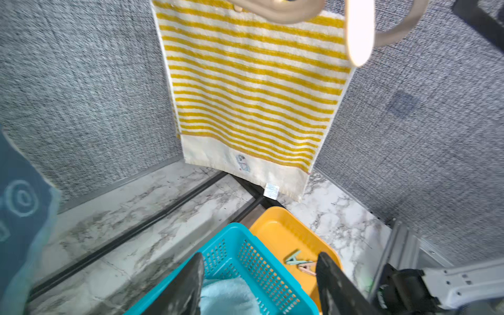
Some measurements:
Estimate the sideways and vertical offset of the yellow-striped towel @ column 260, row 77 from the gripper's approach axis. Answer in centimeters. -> right by 0.4 / up by 7.2
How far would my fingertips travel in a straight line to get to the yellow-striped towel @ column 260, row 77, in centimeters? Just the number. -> 27.0
